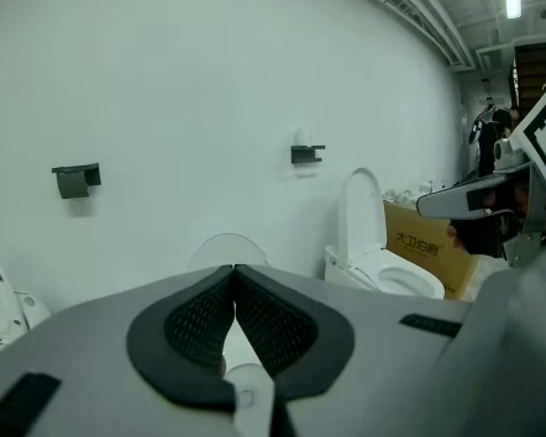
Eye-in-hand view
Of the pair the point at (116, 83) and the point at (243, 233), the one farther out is the point at (243, 233).
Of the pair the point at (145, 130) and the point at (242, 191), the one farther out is the point at (242, 191).
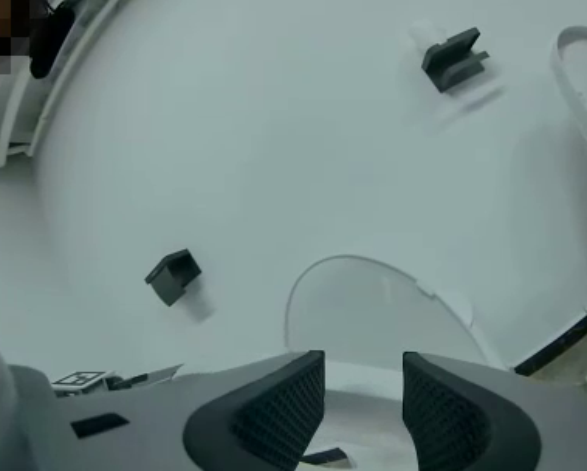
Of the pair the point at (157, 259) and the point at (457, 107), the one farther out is the point at (157, 259).
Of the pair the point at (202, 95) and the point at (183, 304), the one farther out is the point at (183, 304).
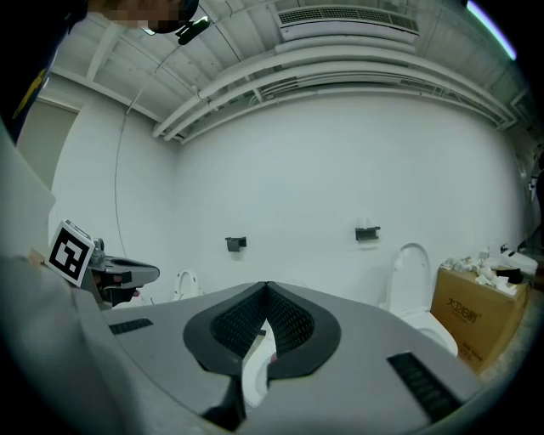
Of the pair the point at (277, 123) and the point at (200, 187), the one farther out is the point at (200, 187).
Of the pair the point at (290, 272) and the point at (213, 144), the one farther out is the point at (213, 144).
